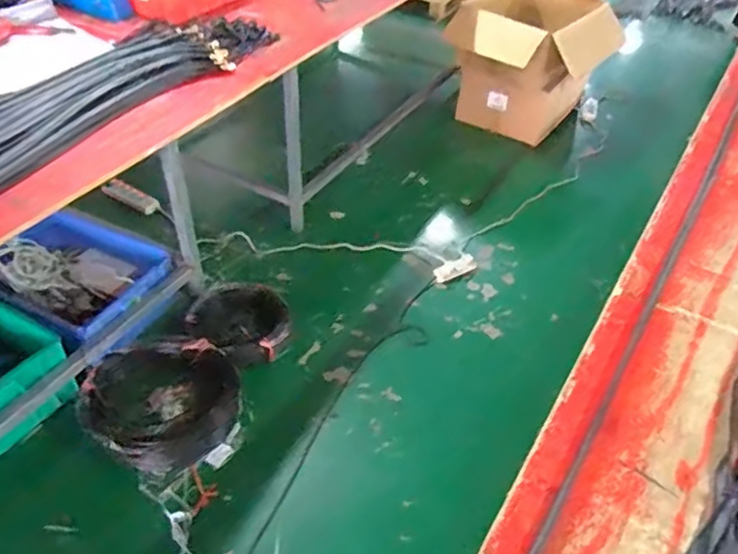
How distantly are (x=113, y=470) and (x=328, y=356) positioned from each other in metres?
0.689

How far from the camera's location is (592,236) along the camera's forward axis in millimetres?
2487

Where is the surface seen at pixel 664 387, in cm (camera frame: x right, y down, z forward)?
(48.2, 18.1, 97.9)

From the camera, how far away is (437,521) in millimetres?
1570

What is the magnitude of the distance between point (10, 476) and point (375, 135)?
1.889 m

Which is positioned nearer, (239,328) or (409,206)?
(239,328)

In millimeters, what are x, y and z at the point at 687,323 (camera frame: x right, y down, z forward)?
(581, 84, 1094)

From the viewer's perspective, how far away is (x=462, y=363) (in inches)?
77.35

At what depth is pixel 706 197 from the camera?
55.27 inches

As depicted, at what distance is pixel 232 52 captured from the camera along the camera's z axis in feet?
5.922

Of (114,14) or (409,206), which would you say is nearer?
(114,14)

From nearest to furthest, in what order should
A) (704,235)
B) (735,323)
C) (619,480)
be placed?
(619,480), (735,323), (704,235)

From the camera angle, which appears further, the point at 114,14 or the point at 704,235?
the point at 114,14

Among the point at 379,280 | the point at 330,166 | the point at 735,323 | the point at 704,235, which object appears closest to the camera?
the point at 735,323

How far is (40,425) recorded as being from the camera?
1.664 metres

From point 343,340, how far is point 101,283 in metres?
0.853

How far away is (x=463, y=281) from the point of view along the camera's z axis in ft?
7.235

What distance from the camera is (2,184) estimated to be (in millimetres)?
1327

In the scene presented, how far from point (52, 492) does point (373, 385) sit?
2.972 ft

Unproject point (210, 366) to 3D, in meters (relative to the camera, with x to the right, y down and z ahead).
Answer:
(-0.481, 0.271, 1.847)

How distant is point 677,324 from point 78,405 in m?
1.523

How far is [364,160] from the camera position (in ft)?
9.385

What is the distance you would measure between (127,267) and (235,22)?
35.68 inches
